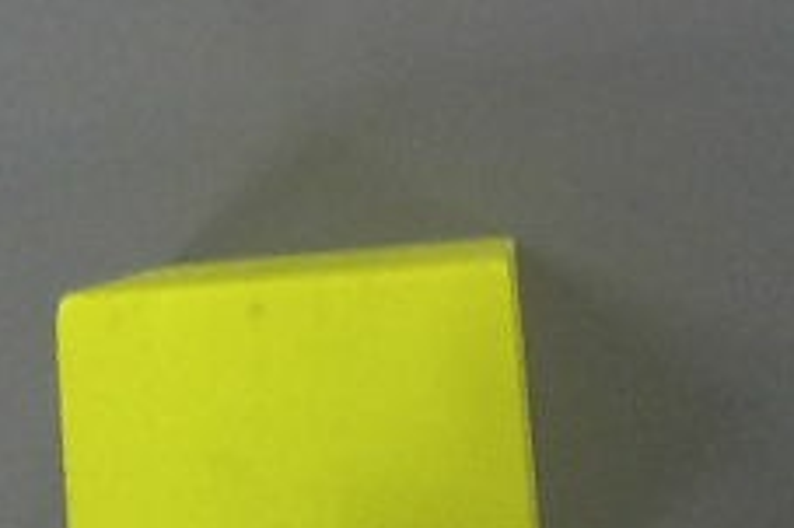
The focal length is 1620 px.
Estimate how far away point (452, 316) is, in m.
0.175
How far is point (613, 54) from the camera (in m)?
0.227
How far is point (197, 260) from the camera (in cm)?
22.8
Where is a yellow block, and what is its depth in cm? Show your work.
Position in the image: (302, 512)
Opposite edges: (71, 527), (532, 498)
Apparent span = √((532 − 71)² + (527 − 498)²) = 462 px
True span ≈ 5.0 cm
Depth = focal length × true span ÷ apparent span = 1620 × 5.0 ÷ 462 = 17.5 cm
